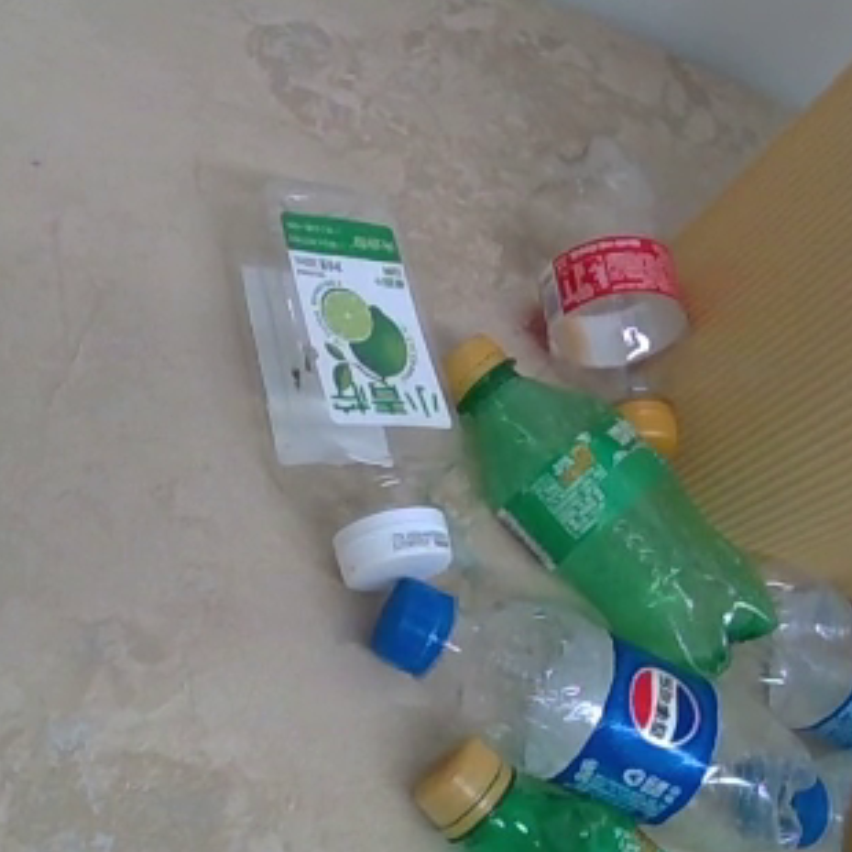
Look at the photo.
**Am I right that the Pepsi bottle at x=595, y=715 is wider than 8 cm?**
Nope

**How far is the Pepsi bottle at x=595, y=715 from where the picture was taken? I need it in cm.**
~35.0 cm

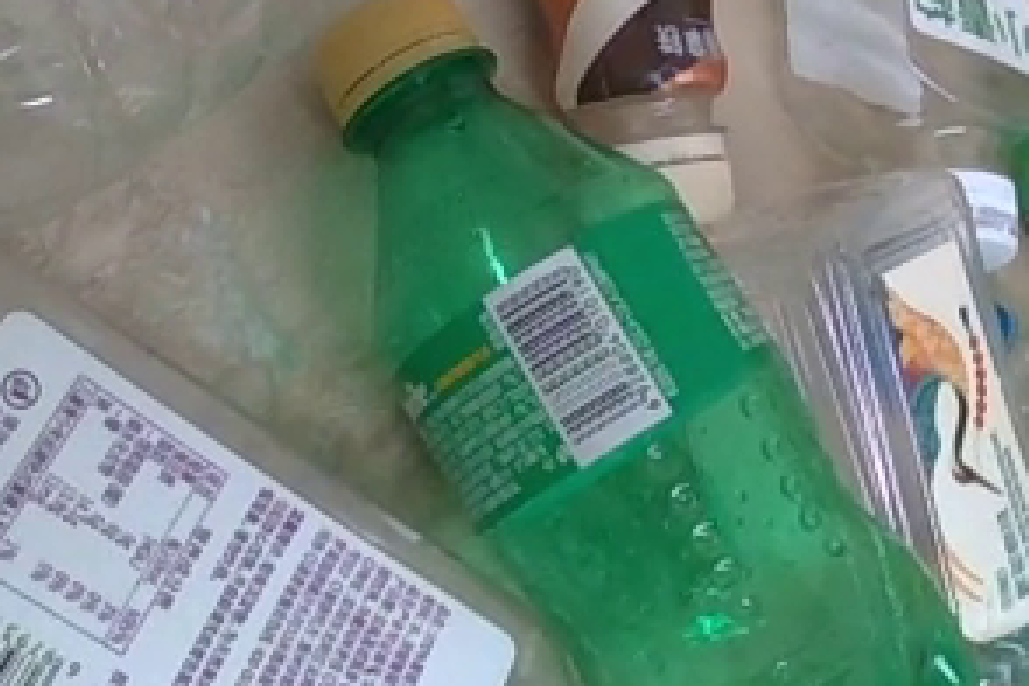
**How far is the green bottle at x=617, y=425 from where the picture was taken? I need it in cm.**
~21.2 cm

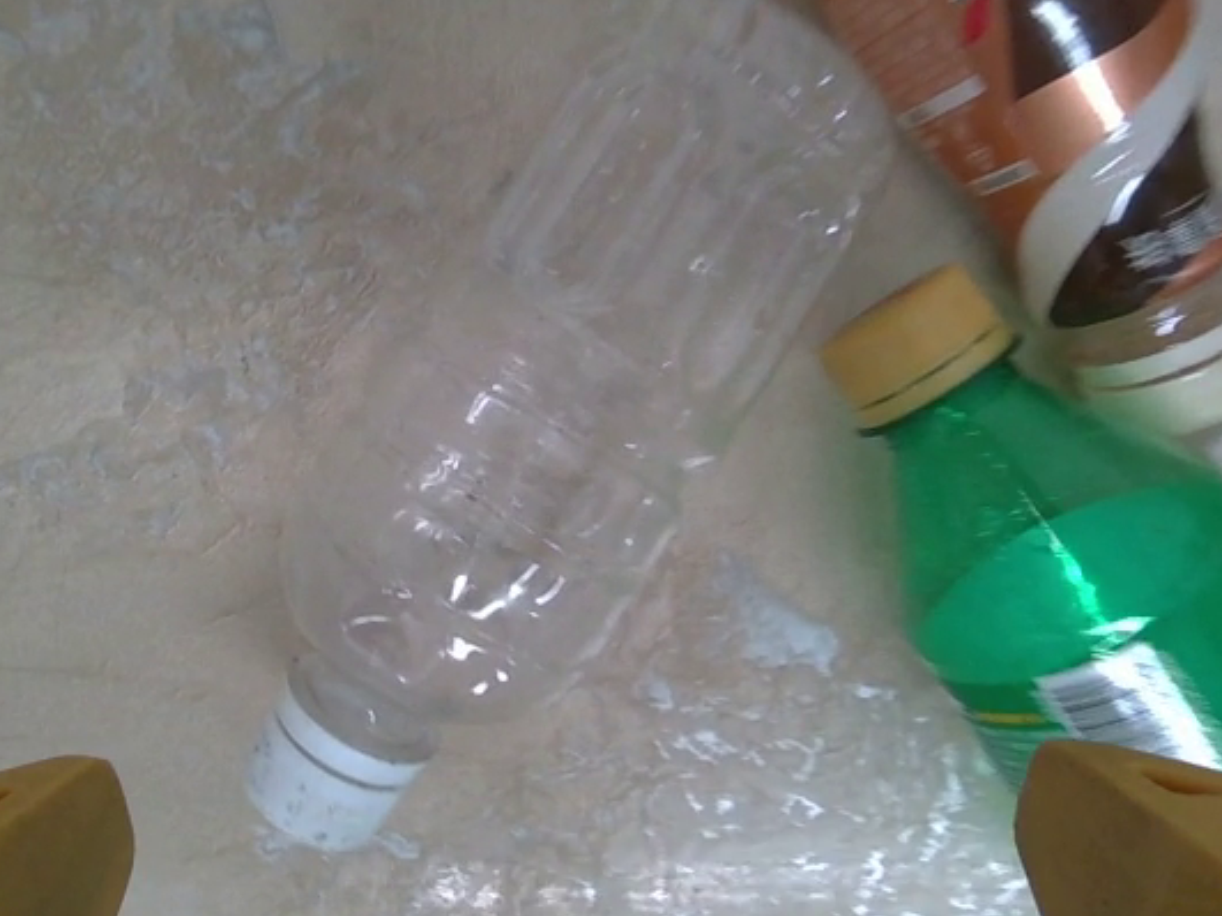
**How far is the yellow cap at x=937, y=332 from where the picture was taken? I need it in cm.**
~15.1 cm

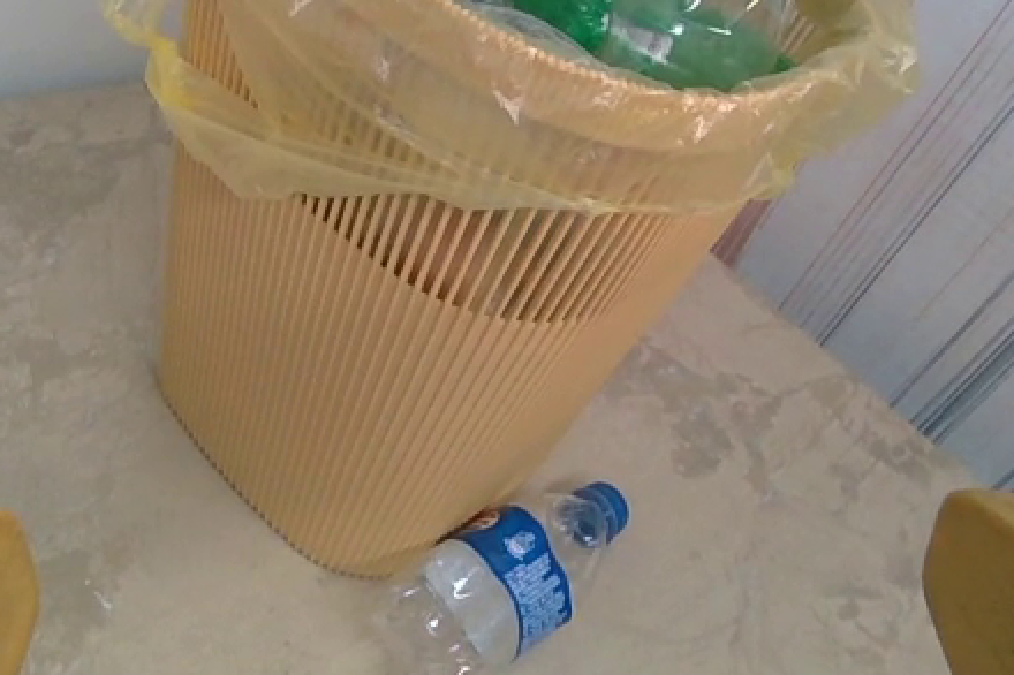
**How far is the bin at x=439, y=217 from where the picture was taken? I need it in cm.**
~29.3 cm

